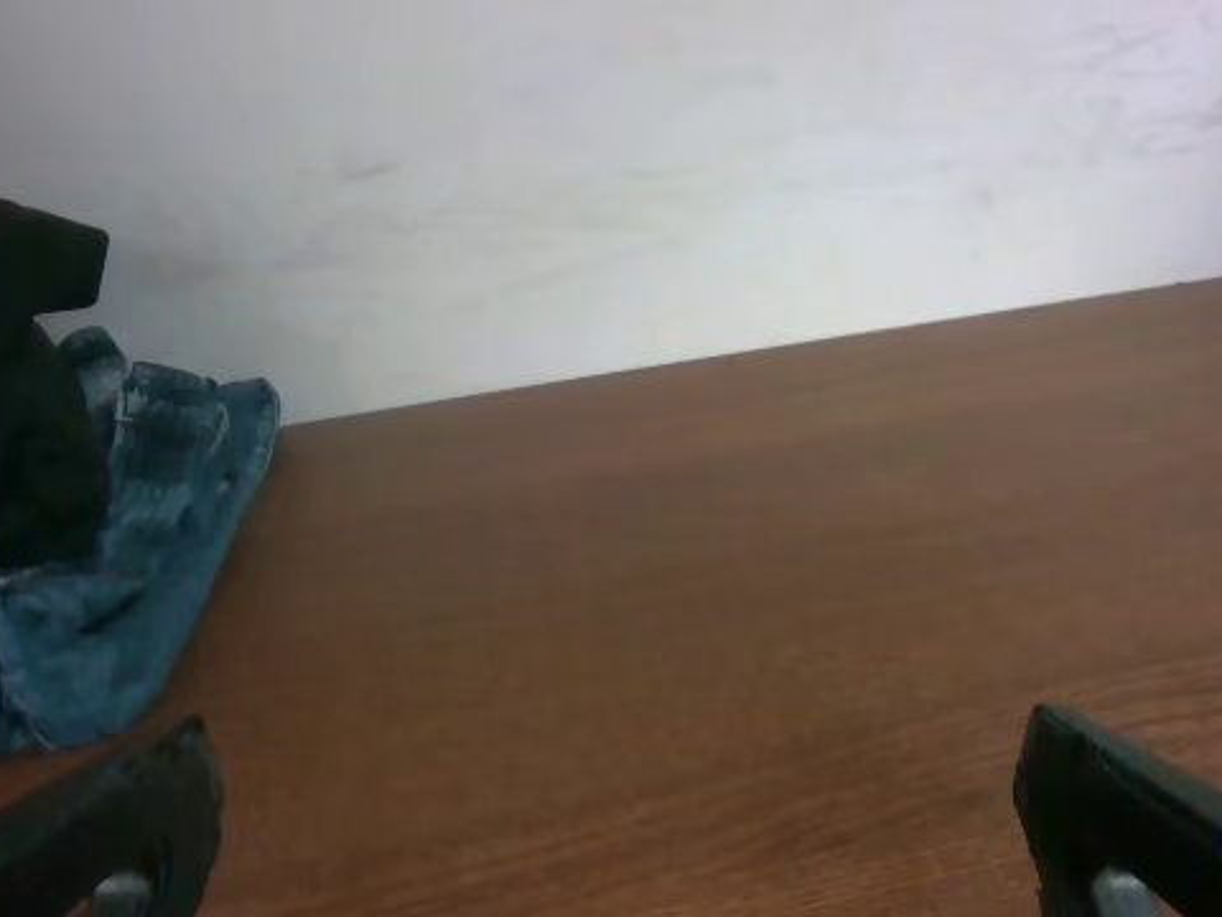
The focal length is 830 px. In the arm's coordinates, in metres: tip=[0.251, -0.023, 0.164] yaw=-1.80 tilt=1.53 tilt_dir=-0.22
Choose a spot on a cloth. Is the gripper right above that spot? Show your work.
Cloth: pixel (24, 663)
Going straight down, the gripper lands: below the image
Gap right in the image: about -0.245 m
Gap up in the image: about 0.173 m
Image right, in the arm's axes = (cos(yaw), sin(yaw)) = (cos(-1.80), sin(-1.80)) = (-0.227, -0.974)
Image up, in the arm's axes = (-sin(yaw), cos(yaw)) = (0.974, -0.227)
Move = gap right * image right + gap up * image up = -0.245 * (-0.227, -0.974) + 0.173 * (0.974, -0.227) = (0.224, 0.199) m
Target = tip + move = (0.251, -0.023) + (0.224, 0.199) = (0.475, 0.176) m
Distance to move = sqrt(0.224^2 + 0.199^2) = 0.300 m
Lined up (within 0.02 m)? 0.300 >= 0.02, so no
